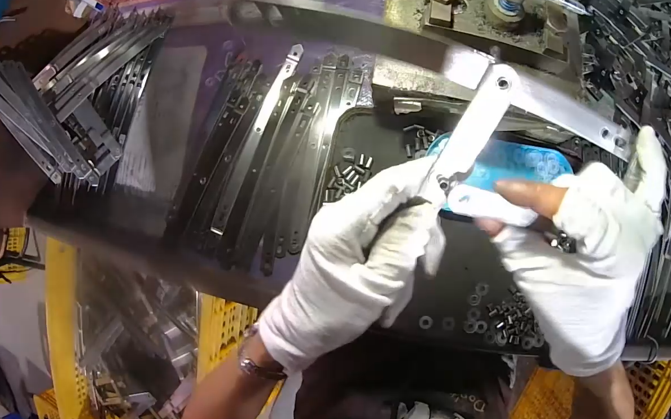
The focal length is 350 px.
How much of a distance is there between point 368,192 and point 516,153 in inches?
7.83

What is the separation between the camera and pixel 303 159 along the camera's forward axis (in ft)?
1.24

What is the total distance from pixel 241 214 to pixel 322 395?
223mm

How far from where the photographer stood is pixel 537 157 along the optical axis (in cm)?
28.1

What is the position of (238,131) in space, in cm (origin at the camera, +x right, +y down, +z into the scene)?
(-11.3, -9.3, 39.2)

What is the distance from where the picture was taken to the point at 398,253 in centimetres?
16.6

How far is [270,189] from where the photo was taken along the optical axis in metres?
0.38

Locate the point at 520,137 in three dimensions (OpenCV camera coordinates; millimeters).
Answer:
(168, -67, 280)

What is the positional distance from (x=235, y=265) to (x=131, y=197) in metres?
0.18

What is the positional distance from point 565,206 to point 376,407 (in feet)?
0.82

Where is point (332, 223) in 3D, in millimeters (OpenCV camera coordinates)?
(-1, 7, 170)

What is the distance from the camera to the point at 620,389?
0.552ft

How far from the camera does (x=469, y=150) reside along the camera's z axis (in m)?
0.14

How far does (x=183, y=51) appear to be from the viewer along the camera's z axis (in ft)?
1.36

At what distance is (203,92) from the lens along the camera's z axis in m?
0.41

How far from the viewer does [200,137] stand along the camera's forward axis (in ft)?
1.32
